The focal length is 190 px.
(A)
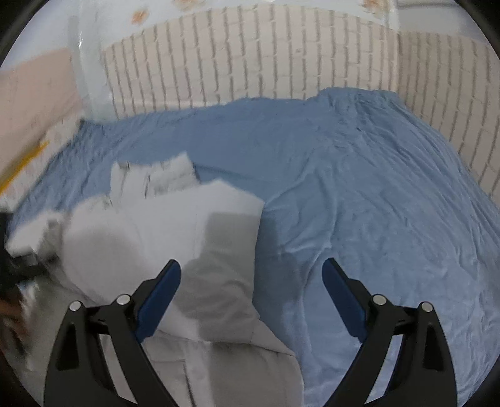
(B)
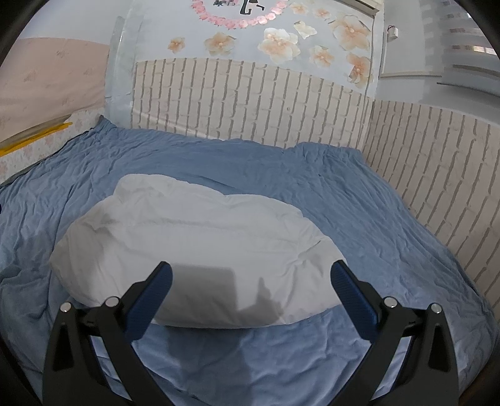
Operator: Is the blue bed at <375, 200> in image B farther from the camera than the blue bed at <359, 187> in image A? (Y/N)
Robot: Y
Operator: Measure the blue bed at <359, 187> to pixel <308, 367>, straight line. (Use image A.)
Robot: 360mm
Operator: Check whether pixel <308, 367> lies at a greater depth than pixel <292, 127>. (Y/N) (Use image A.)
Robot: N
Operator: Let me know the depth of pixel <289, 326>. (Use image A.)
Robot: 202mm
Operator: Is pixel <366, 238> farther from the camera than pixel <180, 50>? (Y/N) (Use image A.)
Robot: N
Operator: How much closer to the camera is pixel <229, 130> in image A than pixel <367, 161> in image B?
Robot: 642mm
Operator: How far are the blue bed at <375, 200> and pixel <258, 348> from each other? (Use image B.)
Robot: 839mm
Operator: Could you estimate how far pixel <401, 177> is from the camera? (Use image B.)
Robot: 893mm
